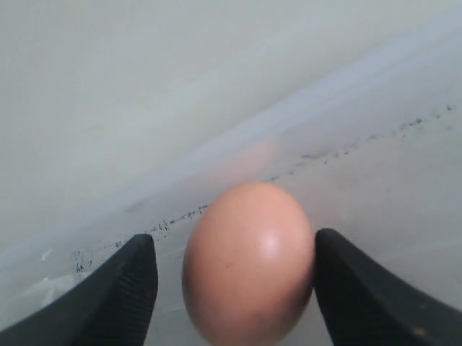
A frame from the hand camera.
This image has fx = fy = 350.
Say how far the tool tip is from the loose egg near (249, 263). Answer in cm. 1.8 cm.
